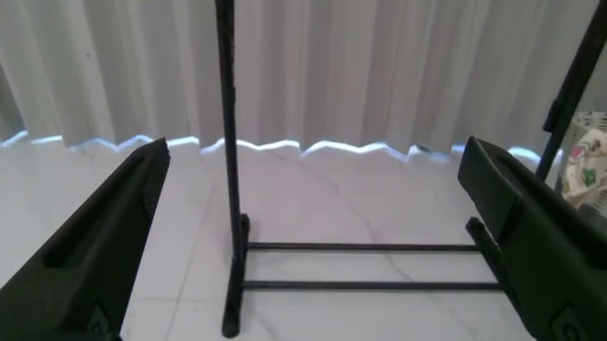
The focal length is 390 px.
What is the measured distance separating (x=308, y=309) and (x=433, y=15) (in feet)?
3.489

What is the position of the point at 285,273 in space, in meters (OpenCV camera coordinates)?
(-0.048, 0.272, 1.022)

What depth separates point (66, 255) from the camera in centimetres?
14.3

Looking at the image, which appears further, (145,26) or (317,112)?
(317,112)

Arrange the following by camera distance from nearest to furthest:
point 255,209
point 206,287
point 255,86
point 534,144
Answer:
point 206,287 → point 255,209 → point 255,86 → point 534,144

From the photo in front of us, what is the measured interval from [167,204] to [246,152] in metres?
0.433

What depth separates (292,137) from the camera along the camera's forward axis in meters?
1.604

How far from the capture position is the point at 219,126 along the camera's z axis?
5.116ft

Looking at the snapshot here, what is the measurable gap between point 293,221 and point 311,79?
57.8 cm

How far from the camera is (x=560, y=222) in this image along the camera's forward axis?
0.542ft

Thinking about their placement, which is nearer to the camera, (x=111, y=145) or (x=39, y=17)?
(x=39, y=17)

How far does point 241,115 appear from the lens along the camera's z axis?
5.062ft

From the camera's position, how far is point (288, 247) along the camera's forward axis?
109.3cm

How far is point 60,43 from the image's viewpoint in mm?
1371

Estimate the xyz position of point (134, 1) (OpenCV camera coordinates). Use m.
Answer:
(-0.599, -0.600, 1.308)

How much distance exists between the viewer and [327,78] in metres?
1.492

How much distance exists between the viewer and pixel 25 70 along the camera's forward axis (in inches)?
55.12

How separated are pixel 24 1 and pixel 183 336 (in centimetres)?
126.7

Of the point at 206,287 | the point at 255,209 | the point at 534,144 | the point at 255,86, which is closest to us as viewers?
the point at 206,287

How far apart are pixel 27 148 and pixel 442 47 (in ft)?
5.438

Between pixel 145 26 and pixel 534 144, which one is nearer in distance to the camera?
pixel 145 26

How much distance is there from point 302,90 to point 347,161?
335 millimetres

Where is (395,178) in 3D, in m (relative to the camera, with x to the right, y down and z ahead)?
(0.345, 0.031, 1.464)
